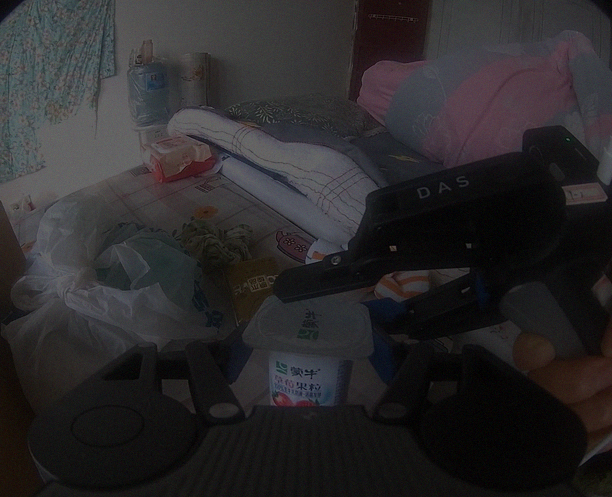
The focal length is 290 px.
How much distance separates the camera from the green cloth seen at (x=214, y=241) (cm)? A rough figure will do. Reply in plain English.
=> About 27cm from the camera.
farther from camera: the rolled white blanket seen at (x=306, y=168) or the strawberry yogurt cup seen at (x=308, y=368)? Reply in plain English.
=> the rolled white blanket
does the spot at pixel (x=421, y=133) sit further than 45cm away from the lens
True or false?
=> True
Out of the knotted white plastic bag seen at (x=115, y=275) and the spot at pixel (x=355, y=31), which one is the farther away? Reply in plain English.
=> Looks like the spot at pixel (x=355, y=31).
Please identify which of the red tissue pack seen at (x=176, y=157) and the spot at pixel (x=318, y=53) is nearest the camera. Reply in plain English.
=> Should be the red tissue pack seen at (x=176, y=157).
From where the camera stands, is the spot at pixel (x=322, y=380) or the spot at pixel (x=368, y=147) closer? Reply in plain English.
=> That's the spot at pixel (x=322, y=380).
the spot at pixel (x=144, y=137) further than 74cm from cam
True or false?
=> True
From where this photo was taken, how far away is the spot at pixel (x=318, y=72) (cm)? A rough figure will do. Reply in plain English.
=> 228cm or so.
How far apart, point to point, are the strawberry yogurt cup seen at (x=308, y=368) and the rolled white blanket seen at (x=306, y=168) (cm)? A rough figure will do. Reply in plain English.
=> 35cm or so.
